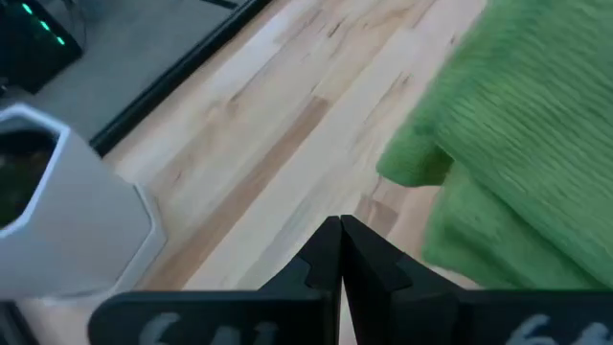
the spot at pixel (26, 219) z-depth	19.5 cm
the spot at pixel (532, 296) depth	3.5 cm
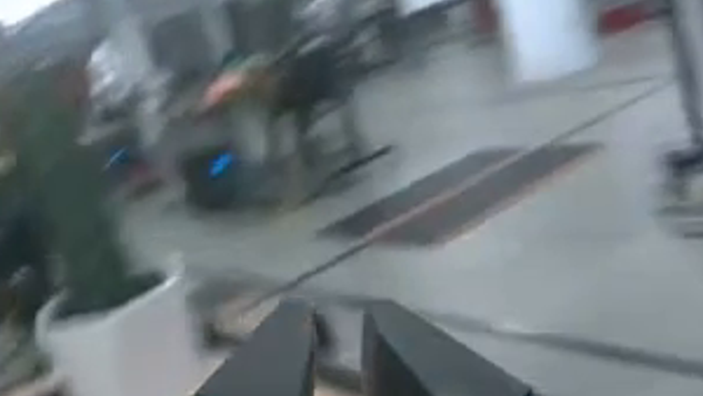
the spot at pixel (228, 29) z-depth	529.2 cm
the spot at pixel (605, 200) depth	356.1 cm
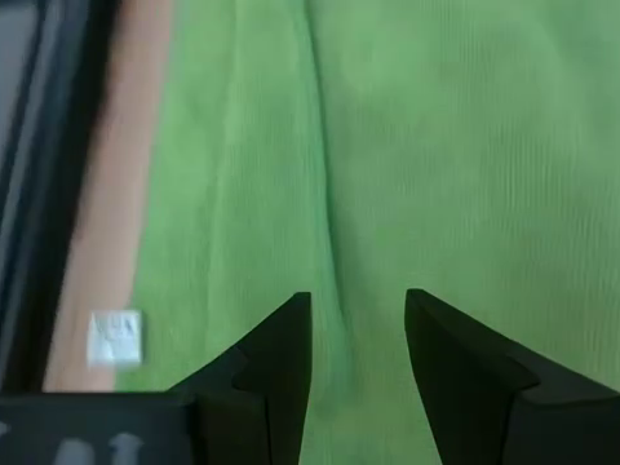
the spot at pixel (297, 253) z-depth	16.5 cm
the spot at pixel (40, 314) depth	19.6 cm
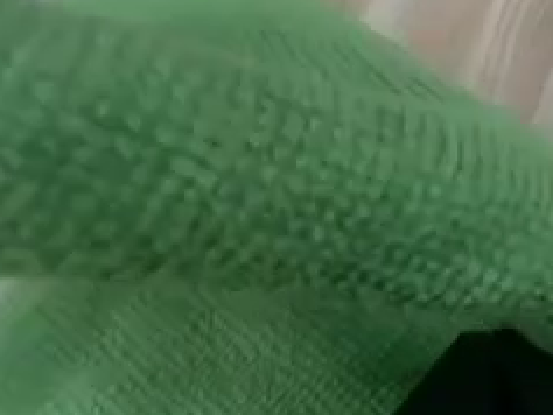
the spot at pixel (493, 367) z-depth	8.8 cm
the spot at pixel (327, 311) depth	12.0 cm
